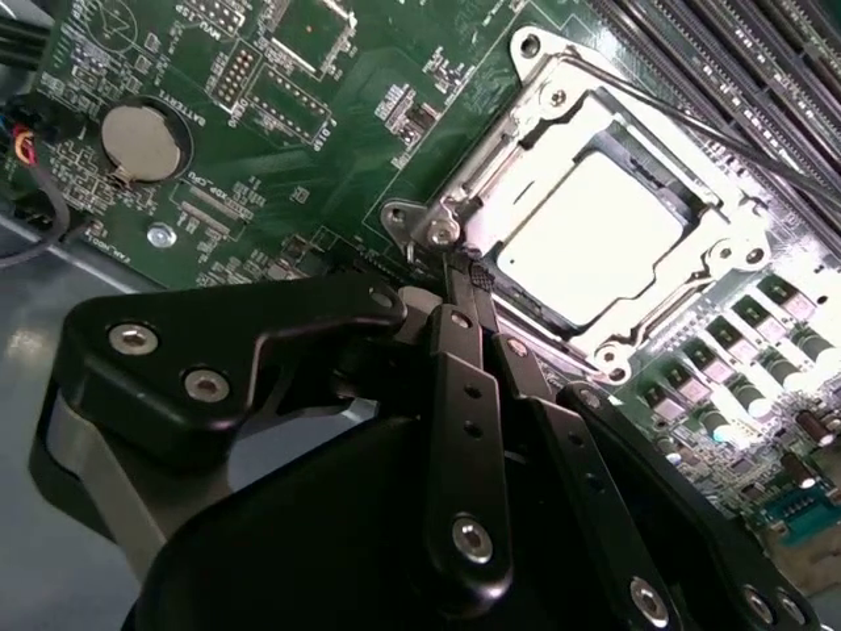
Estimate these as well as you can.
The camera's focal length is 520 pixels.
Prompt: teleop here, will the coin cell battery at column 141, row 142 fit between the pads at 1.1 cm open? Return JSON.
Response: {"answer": false}

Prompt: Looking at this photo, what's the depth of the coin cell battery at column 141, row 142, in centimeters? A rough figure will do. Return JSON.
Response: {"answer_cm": 13}

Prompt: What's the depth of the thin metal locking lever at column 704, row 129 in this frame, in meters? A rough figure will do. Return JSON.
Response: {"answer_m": 0.14}

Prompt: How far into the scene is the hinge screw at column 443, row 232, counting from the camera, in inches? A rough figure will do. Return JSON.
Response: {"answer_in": 6}

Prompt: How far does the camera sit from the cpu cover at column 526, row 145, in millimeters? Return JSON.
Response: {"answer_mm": 135}

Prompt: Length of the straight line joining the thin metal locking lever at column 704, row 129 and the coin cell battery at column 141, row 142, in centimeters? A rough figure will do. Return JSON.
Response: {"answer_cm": 15}

